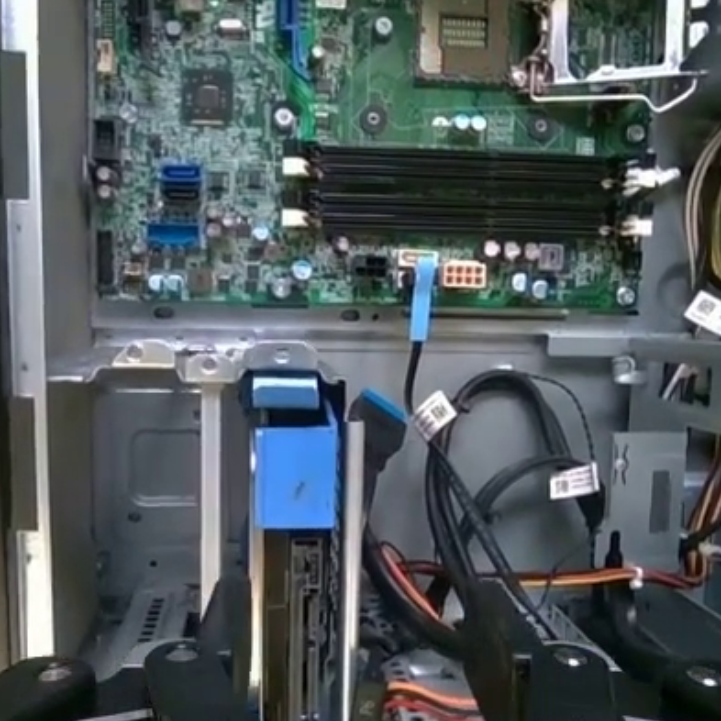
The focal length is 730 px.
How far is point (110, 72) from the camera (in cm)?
30.1
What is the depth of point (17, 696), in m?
0.10
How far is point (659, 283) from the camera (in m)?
0.34
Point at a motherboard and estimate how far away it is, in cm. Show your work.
Location: (316, 122)
Edges: (92, 133), (646, 133)
Apparent size = 646 - 92 = 554 px
Actual size ≈ 24.1 cm
Depth = focal length · actual size / apparent size = 730 · 24.1 / 554 = 31.8 cm
